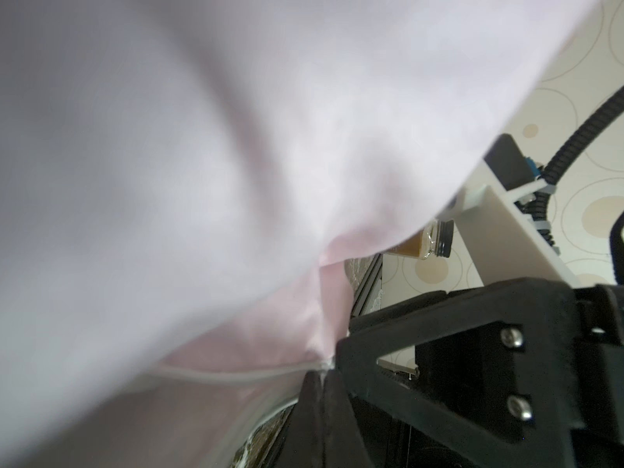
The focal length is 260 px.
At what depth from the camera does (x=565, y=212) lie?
383 millimetres

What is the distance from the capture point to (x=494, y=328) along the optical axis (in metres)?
0.100

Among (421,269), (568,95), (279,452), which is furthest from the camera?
(421,269)

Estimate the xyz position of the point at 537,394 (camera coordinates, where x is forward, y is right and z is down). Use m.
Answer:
(0.084, 0.075, 0.050)

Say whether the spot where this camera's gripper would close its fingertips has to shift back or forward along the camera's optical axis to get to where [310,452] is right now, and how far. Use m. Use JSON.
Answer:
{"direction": "back", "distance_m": 0.035}

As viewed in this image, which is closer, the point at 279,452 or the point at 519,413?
the point at 519,413

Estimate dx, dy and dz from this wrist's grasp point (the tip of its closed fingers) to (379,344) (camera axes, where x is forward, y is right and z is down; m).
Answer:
(0.006, 0.023, -0.010)

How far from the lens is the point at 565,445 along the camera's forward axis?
7.8 centimetres

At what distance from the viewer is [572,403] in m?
0.082

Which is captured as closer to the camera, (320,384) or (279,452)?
(320,384)

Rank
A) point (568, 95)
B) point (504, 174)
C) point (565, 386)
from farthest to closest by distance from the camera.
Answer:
point (568, 95)
point (504, 174)
point (565, 386)

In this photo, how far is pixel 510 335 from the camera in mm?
94

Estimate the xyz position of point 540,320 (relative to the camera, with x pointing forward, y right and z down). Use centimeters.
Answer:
(8.8, 7.9, 2.8)

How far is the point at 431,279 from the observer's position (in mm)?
512

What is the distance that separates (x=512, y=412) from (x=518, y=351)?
0.065ft

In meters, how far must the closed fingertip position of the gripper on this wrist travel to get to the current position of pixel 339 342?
0.015

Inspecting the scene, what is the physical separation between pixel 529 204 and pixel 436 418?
0.118 metres

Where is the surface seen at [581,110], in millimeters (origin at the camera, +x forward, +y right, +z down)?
(348, 376, -161)

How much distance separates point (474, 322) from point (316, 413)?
0.216 feet

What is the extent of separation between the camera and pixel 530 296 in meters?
0.090

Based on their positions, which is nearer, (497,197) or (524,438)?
(524,438)

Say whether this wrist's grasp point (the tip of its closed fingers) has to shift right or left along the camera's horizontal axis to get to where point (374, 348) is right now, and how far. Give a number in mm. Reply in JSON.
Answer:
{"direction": "right", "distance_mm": 21}

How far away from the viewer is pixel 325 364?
9.8cm

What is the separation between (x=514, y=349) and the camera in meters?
0.093

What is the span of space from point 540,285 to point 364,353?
0.068m

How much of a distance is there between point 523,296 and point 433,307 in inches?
1.21
